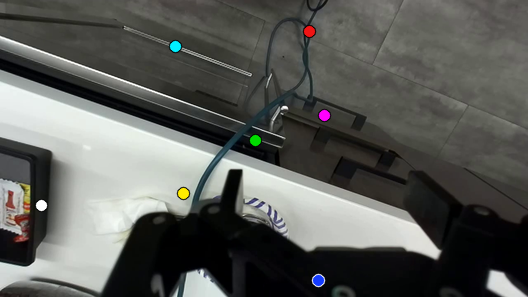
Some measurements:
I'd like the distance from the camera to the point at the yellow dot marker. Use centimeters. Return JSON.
{"estimate_cm": 43.9}
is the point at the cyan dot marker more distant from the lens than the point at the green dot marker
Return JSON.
{"estimate": true}
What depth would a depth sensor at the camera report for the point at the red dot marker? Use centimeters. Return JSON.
{"estimate_cm": 118.2}
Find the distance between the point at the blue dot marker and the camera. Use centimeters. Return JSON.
{"estimate_cm": 7.2}
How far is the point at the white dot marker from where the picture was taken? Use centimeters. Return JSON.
{"estimate_cm": 41.2}
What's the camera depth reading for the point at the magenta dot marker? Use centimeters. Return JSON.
{"estimate_cm": 103.5}
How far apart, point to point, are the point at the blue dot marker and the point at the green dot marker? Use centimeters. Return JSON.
{"estimate_cm": 39.9}
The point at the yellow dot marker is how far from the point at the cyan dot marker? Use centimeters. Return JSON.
{"estimate_cm": 89.6}
